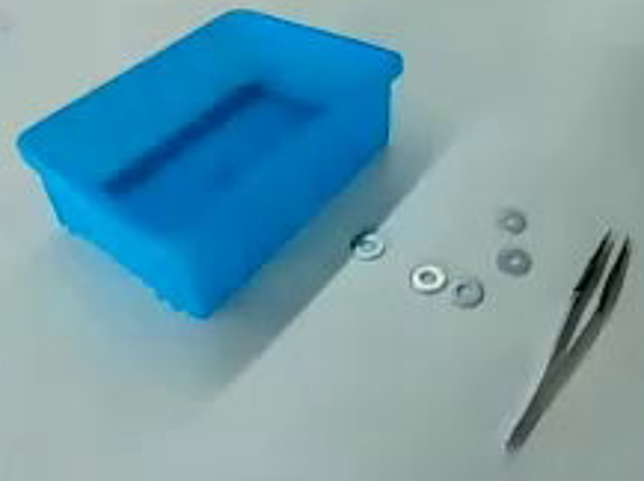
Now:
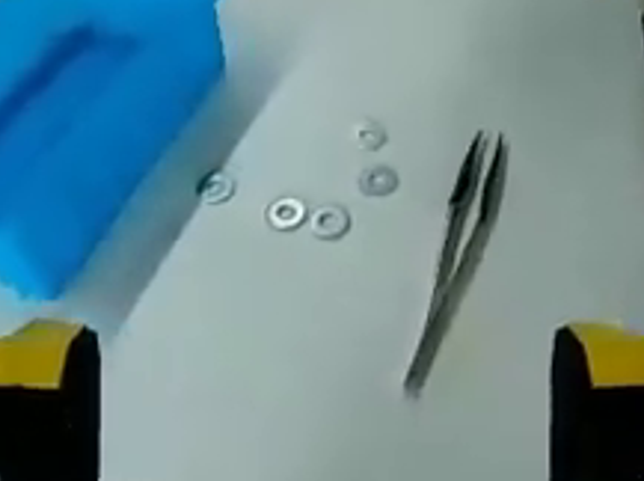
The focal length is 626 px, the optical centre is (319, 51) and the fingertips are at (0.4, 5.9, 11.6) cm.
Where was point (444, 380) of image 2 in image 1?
[543, 443]
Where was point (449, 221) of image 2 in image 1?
[571, 306]
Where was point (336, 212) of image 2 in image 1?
[473, 284]
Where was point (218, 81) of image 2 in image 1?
[381, 151]
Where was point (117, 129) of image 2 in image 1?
[293, 179]
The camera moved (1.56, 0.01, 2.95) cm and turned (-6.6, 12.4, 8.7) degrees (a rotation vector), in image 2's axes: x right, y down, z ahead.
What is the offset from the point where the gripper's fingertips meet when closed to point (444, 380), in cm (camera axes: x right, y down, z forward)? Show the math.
Same point in image 1: (543, 443)
Lens distortion: too large to triangulate
Estimated depth: about 18.1 cm
Right of the camera: about 4.0 cm
Down from the camera: about 10.7 cm
Offset = (right, down, depth) - fingertips = (4.0, 10.7, 18.1) - (0.4, 5.9, 11.6) = (3.6, 4.8, 6.5) cm
If I closed now, would that point be between the fingertips? no
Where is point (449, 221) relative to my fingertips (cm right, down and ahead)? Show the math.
Same point in image 1: (571, 306)
Lens distortion: too large to triangulate
Estimated depth: about 23.3 cm
Right of the camera: about 5.0 cm
Down from the camera: about 6.6 cm
Offset = (right, down, depth) - fingertips = (5.0, 6.6, 23.3) - (0.4, 5.9, 11.6) = (4.6, 0.7, 11.7) cm
If I closed now, would that point be between the fingertips? no
